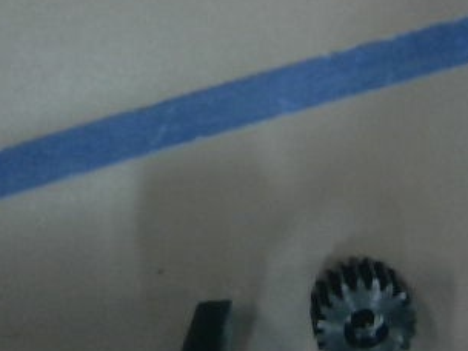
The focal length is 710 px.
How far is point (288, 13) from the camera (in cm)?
14.6
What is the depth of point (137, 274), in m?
0.154
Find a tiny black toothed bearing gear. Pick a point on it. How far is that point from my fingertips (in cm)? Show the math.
Where the fingertips would meet: at (365, 335), depth: about 16.0 cm
Tiny black toothed bearing gear: at (362, 314), depth: about 15.3 cm
Ahead = object depth - fingertip depth = 15.3 - 16.0 = -0.7 cm
Right of the fingertips: about -0.1 cm
Down from the fingertips: about -0.7 cm
Straight-line distance = sqrt(ahead^2 + right^2 + down^2) = sqrt((-0.7)^2 + (-0.1)^2 + (-0.7)^2) = 1.0 cm
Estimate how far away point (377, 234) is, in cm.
15.6
